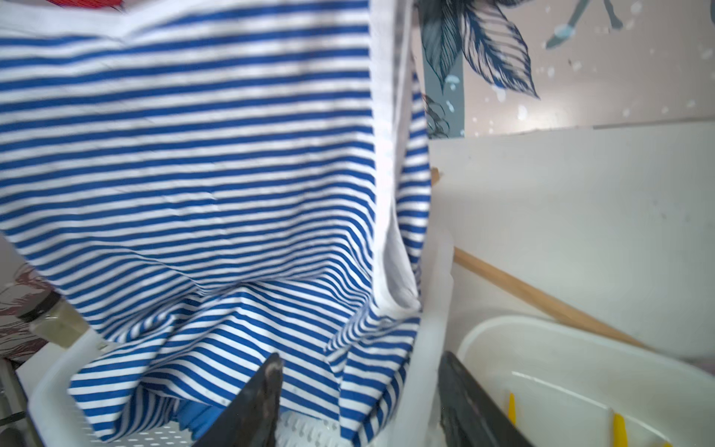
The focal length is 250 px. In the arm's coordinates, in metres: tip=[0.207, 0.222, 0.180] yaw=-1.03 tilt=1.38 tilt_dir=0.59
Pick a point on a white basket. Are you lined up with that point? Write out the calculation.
White basket: pixel (63, 425)
Spot straight below the gripper: (395, 430)
Gap right in the picture ≈ -0.263 m
Gap up in the picture ≈ 0.018 m
Picture right, in the arm's axes = (cos(yaw), sin(yaw)) = (cos(-1.03), sin(-1.03)) = (0.515, -0.857)
Picture up, in the arm's axes = (-sin(yaw), cos(yaw)) = (0.857, 0.515)
Move = gap right * picture right + gap up * picture up = -0.263 * (0.515, -0.857) + 0.018 * (0.857, 0.515) = (-0.120, 0.235) m
Target = tip + move = (0.207, 0.222) + (-0.120, 0.235) = (0.087, 0.457) m
Length of the move = sqrt((-0.120)^2 + 0.235^2) = 0.264 m
Lined up (within 0.02 m)? 0.264 >= 0.02, so no
